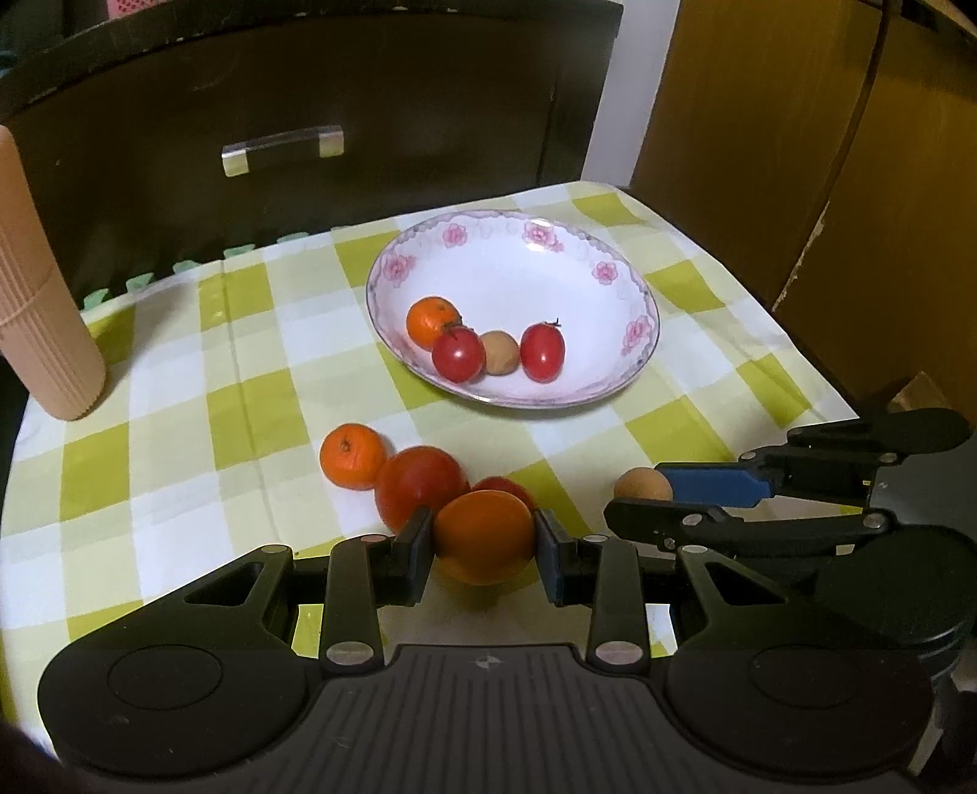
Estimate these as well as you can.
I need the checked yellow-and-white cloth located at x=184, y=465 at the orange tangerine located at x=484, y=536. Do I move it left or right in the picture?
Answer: Right.
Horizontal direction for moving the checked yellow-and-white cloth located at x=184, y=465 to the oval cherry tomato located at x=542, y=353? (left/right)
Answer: Right.
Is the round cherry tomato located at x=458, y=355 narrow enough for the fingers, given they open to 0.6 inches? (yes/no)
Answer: No.
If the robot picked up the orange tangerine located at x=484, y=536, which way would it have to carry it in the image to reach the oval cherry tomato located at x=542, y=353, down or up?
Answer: Up.
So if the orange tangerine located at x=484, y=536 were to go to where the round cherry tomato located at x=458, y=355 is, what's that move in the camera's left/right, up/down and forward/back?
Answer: Left by 0.5 inches, then up by 2.6 inches, then forward by 3.9 inches.
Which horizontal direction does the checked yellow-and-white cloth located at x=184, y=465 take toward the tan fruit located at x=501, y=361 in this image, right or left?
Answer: Right.
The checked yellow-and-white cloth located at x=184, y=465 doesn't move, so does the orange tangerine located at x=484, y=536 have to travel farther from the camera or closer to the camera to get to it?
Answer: Farther.
